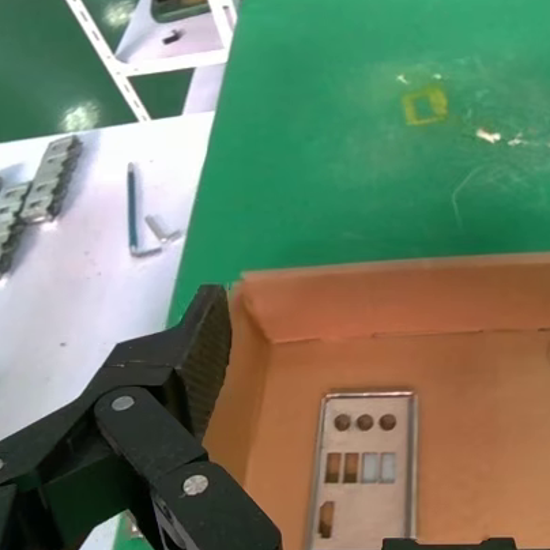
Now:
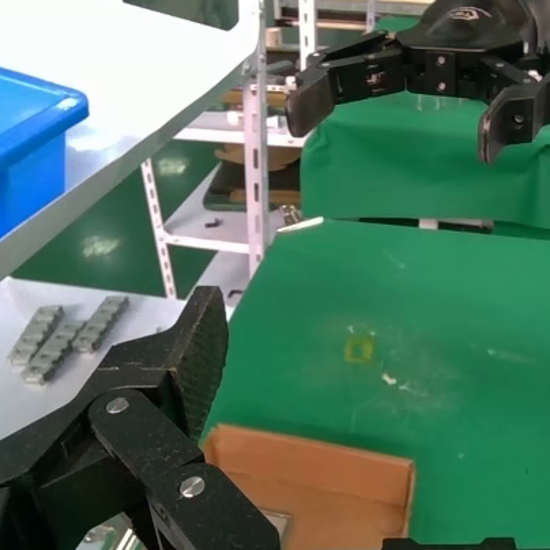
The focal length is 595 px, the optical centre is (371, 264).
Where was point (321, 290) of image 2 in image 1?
[339, 37]
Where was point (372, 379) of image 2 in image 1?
[461, 141]
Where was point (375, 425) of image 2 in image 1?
[493, 209]
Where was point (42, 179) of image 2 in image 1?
out of view
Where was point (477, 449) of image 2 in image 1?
out of view
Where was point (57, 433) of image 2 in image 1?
on the gripper
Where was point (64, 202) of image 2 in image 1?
out of view
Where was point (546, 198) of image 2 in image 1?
out of view
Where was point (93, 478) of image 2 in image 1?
on the gripper
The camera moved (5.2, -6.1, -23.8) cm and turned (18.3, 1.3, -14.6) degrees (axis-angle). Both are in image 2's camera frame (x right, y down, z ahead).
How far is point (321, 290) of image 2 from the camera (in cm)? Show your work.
Same point in image 1: (339, 37)
Lens distortion: small
With the camera's turn undone = (339, 37) rotated by (-18.3, -1.3, 14.6) degrees = (359, 233)
Parallax in y = 233 - 290 = -57 px
Pixels from centre = 233 - 264 = -31 px
Depth = (focal length × move down - pixels from centre × move ahead) / parallax = (595 × (-6.1) - (-31) × (-23.8)) / (-57) = (-3629.5 - 737.8) / (-57) = -4367.3 / (-57) = 76.6 cm
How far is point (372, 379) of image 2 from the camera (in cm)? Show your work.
Same point in image 1: (461, 141)
Lens distortion: small
With the camera's turn undone = (461, 141) rotated by (-18.3, -1.3, 14.6) degrees = (450, 356)
Parallax in x = 450 - 372 = 78 px
Pixels from centre = 450 - 371 = 79 px
Depth = (focal length × move right - pixels from centre × move ahead) / parallax = (595 × 5.2 - 79 × (-23.8)) / 78 = (3094 - (-1880.2)) / 78 = 4974.2 / 78 = 63.8 cm
